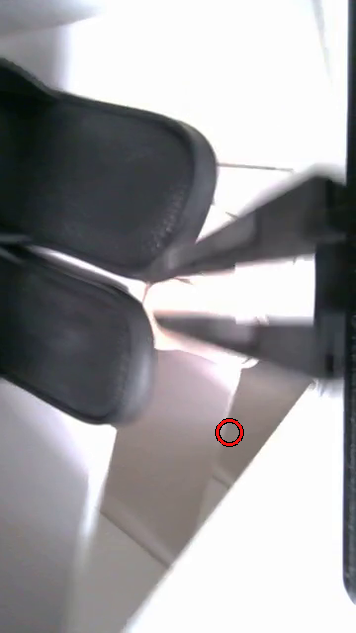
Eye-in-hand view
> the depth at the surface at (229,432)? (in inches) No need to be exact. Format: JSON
{"result_in": 16}
